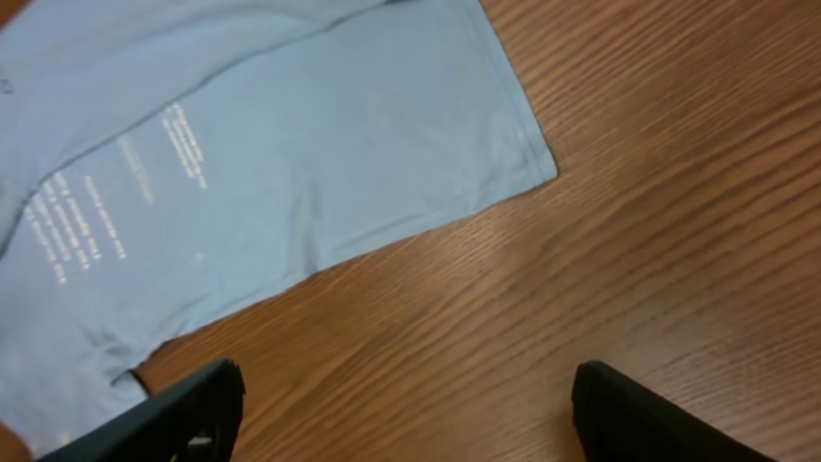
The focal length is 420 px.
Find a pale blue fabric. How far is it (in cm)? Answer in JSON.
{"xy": [357, 136], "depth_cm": 30.6}
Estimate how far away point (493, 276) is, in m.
0.29
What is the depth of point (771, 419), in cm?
24.4
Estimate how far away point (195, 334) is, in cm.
37.9
